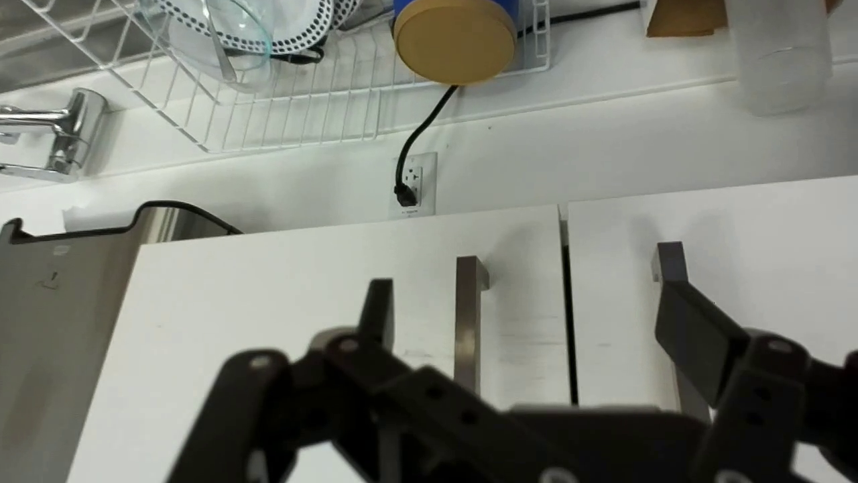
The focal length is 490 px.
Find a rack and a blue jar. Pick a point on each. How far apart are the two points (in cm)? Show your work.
Rack: pixel (295, 95), depth ≈ 87.2 cm
Blue jar: pixel (455, 41), depth ≈ 60.6 cm
Offset across the image ≈ 27.2 cm
Depth offset = 87.2 - 60.6 = 26.6 cm
Straight-line distance = √(offset across the image² + depth offset²) = √(27.2² + 26.6²) = 38.0 cm
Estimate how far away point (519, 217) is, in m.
0.325
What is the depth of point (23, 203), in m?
1.005
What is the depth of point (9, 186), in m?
1.037
